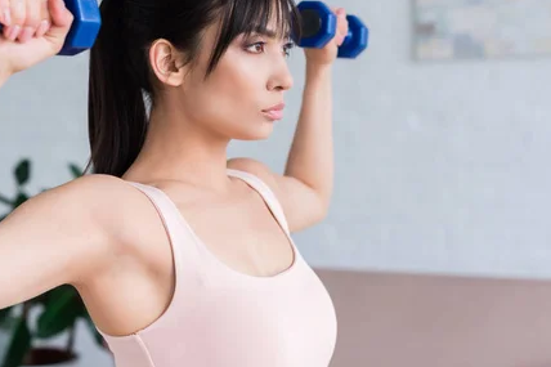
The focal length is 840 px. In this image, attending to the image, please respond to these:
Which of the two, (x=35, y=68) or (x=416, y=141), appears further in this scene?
(x=35, y=68)

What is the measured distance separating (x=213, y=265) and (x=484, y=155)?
166cm

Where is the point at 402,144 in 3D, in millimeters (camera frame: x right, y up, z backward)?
(386, 118, -2587)

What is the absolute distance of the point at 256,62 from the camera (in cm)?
106

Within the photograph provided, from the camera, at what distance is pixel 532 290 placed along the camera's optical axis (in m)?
1.98

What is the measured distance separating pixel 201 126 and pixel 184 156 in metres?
0.05

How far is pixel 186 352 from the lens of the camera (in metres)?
0.99

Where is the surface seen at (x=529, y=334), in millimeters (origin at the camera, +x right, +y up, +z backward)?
(578, -343, -1954)

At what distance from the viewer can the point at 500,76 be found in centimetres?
245

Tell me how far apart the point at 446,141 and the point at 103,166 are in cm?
154

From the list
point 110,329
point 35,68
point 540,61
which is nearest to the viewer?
point 110,329

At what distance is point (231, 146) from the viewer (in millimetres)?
2833

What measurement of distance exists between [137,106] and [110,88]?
1.8 inches

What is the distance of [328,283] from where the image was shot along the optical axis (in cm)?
213

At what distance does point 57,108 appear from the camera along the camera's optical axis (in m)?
3.10

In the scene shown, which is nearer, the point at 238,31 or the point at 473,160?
the point at 238,31

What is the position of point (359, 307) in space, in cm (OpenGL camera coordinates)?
(21, -30, -208)

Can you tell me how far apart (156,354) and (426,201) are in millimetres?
1697

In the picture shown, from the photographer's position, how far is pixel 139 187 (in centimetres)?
101

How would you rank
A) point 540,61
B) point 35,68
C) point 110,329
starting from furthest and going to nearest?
point 35,68 → point 540,61 → point 110,329

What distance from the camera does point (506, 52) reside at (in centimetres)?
242

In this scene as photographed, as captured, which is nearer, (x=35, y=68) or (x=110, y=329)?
(x=110, y=329)

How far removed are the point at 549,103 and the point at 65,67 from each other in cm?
168
